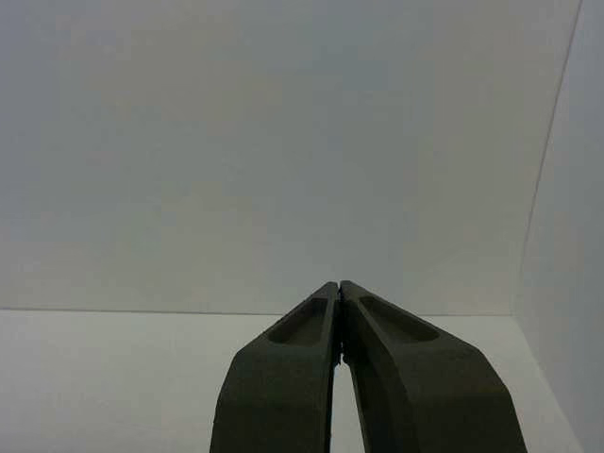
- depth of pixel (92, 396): 54.1 cm
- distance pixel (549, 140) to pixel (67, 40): 63.8 cm
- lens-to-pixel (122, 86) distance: 53.4 cm
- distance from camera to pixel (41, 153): 58.9 cm
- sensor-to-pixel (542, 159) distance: 52.8 cm
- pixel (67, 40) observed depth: 51.7 cm
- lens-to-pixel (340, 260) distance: 61.5 cm
